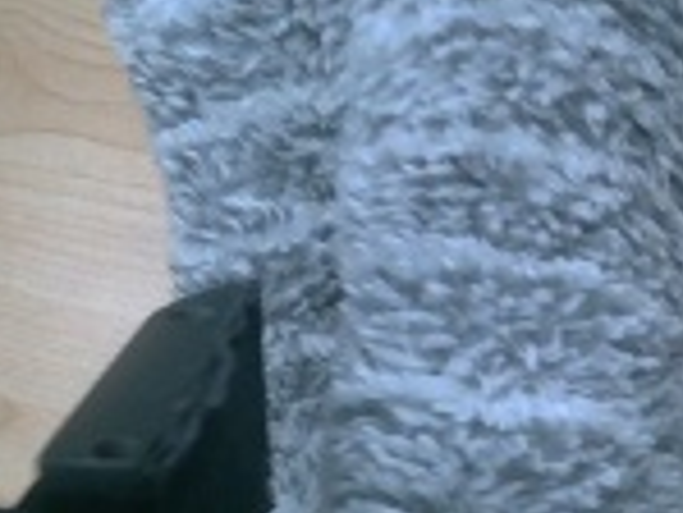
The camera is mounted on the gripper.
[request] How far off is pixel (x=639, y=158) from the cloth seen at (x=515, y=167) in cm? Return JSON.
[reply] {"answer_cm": 1.0}
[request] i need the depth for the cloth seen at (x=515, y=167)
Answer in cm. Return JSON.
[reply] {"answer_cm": 7.8}
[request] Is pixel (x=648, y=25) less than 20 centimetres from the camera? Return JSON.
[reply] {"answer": true}
